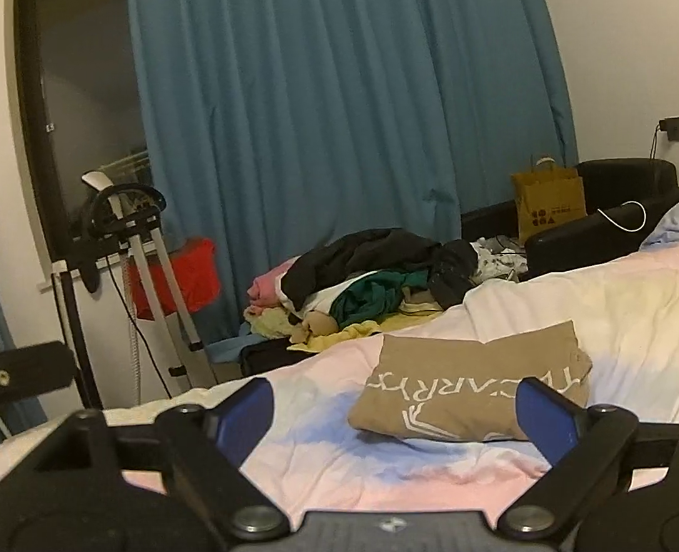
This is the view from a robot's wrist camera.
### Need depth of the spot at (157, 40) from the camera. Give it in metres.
1.486 metres.

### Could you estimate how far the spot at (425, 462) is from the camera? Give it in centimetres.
42.8 centimetres.

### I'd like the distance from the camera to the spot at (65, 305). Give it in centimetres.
121.3 centimetres.

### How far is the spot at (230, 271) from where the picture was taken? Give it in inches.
65.9 inches.

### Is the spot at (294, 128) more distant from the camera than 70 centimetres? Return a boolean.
True

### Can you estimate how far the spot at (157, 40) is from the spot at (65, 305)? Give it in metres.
1.000 metres.

